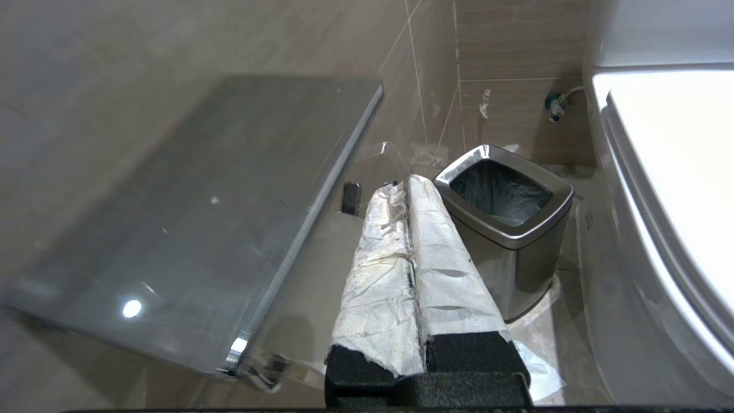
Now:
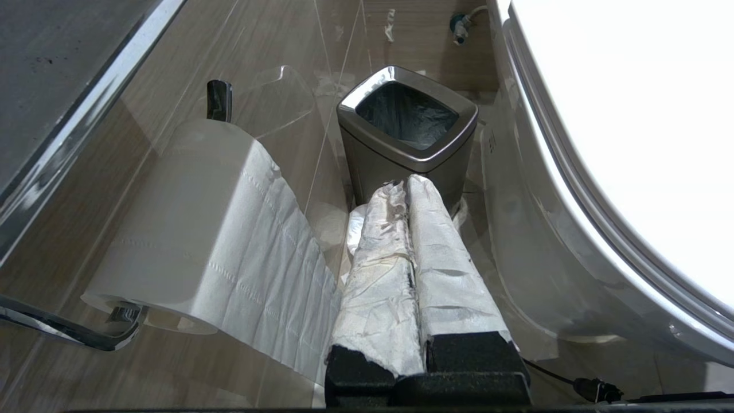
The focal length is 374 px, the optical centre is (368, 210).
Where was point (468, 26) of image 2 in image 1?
[564, 105]
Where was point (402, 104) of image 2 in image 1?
[494, 179]
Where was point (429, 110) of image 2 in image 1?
[522, 187]
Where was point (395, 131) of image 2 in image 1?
[487, 205]
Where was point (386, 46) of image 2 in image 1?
[481, 122]
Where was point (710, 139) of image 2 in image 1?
out of view
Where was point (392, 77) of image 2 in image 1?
[486, 154]
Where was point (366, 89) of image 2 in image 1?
[460, 165]
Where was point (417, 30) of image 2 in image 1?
[511, 108]
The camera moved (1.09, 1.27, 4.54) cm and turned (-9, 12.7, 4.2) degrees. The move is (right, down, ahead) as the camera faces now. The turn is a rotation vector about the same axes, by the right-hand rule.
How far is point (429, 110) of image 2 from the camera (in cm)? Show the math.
Match in image 1: (522, 187)
Lens distortion: small
Corrected for the turn = (522, 187) rotated by (9, -12.7, -4.2) degrees = (430, 122)
Parallax in y = 122 - 110 = 12 px
Pixels from centre = 122 - 210 = -88 px
Depth = (focal length * move down - pixels from centre * move ahead) / parallax = (374 * 1.27 - (-88) * 4.54) / 12 = (474.98 - (-399.52)) / 12 = 874.5 / 12 = 72.9 cm
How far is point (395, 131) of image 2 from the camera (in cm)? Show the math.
Match in image 1: (487, 205)
Lens distortion: small
Corrected for the turn = (487, 205) rotated by (9, -12.7, -4.2) degrees = (399, 141)
Parallax in y = 141 - 131 = 10 px
Pixels from centre = 141 - 210 = -69 px
Depth = (focal length * move down - pixels from centre * move ahead) / parallax = (374 * 1.27 - (-69) * 4.54) / 10 = (474.98 - (-313.26)) / 10 = 788.24 / 10 = 78.8 cm
